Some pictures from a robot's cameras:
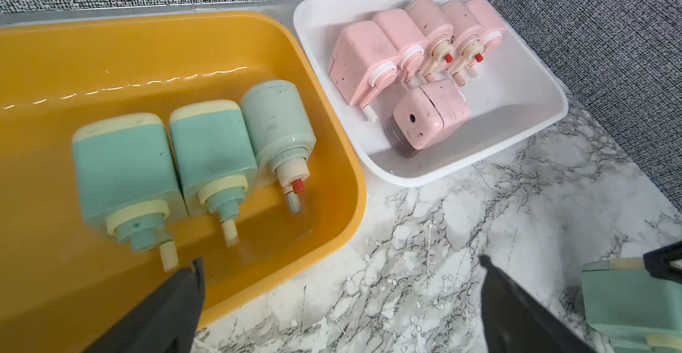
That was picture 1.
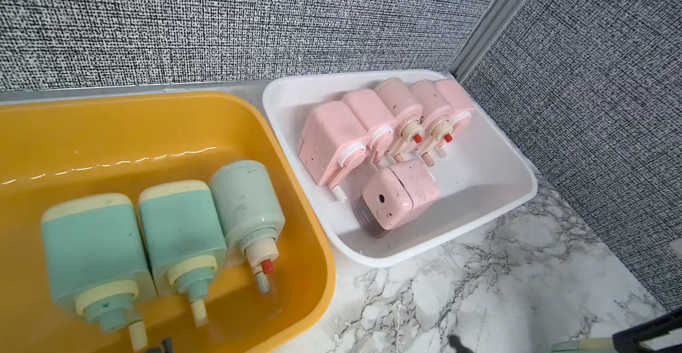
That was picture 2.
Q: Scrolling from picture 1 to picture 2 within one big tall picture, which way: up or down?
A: up
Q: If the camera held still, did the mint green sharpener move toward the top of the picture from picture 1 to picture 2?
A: no
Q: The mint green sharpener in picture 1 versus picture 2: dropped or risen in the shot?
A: risen
